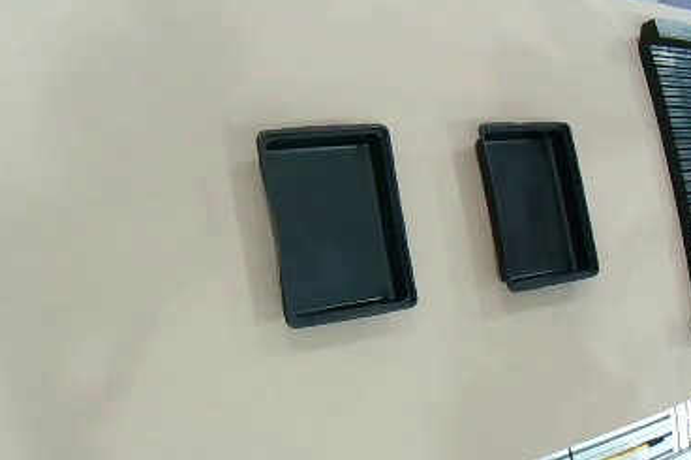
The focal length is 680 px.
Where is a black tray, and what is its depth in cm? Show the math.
Position in the image: (327, 175)
Edge pixels: (321, 128), (352, 317)
Span in the image = √((352 - 321)² + (317 - 128)²) = 192 px
True span ≈ 18.8 cm
Depth = focal length × true span / span in the image = 680 × 18.8 / 192 = 66.6 cm
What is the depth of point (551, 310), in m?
0.774
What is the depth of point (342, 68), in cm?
68.5
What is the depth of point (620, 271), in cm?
82.3
